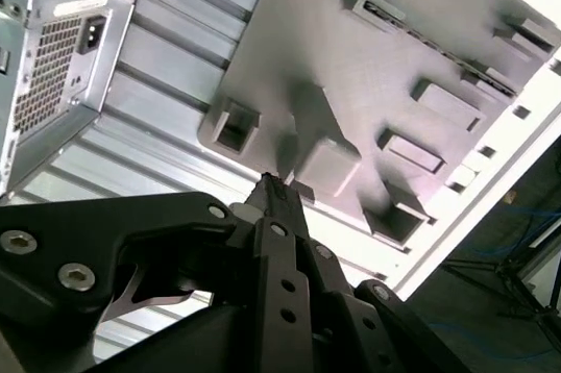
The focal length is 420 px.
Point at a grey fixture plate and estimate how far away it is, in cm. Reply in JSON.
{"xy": [306, 38], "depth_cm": 31.4}
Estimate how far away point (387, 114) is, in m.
0.34
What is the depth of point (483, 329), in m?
1.57
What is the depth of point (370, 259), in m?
0.43
